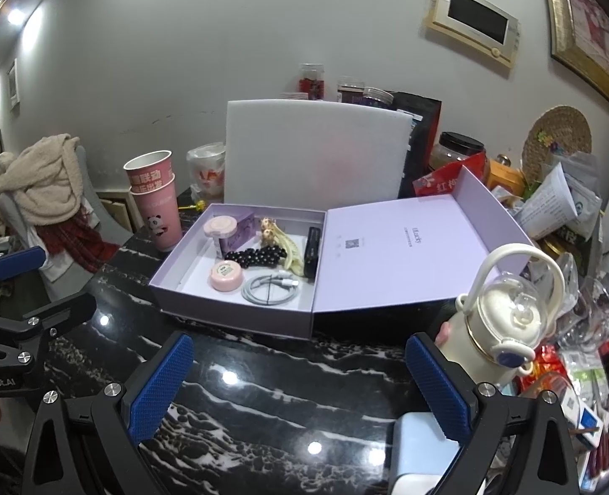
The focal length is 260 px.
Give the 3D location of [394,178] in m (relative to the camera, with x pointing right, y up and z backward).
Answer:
(0.146, 0.114, -0.394)

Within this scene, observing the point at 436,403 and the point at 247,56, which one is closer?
the point at 436,403

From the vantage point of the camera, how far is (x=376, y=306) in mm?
253

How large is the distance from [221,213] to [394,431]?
0.442m

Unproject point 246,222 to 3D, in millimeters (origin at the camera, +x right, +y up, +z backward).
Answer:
(-100, 43, -436)

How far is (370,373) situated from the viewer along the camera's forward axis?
0.271m

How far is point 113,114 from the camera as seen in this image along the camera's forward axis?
0.685 metres

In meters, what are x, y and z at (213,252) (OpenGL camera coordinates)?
(-0.158, -0.007, -0.432)

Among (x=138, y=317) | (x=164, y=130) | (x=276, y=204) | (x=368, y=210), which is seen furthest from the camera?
(x=164, y=130)

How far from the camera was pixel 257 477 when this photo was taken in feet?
0.565

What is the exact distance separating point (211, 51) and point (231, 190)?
0.428 metres

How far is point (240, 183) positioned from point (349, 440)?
0.469m

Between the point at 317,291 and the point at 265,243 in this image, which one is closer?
the point at 317,291

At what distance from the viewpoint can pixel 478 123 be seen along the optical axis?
47.5cm

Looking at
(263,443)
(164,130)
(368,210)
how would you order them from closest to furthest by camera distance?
(263,443) → (368,210) → (164,130)

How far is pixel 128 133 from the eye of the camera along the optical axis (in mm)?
724

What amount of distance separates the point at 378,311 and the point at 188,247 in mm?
310

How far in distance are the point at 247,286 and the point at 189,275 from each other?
109 millimetres

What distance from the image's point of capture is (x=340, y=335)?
12.40 inches

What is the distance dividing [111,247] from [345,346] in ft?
3.241

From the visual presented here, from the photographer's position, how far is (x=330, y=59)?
489mm

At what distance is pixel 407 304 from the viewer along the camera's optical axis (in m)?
0.244

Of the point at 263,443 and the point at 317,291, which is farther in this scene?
the point at 317,291
